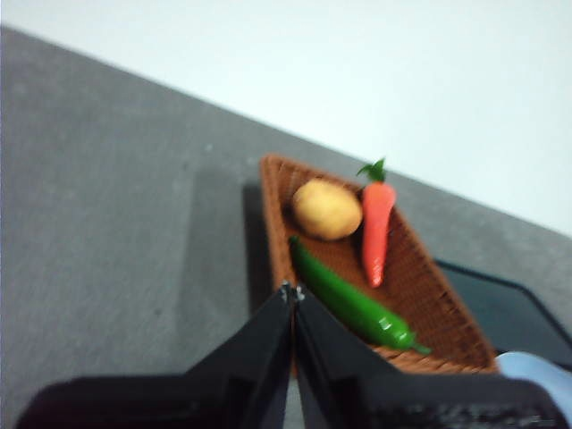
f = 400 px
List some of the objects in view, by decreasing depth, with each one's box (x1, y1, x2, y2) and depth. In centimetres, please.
black tray: [436, 260, 572, 370], 54.0 cm
orange carrot: [358, 158, 396, 288], 48.9 cm
yellow potato: [292, 179, 362, 240], 43.2 cm
brown basket: [260, 155, 497, 373], 42.0 cm

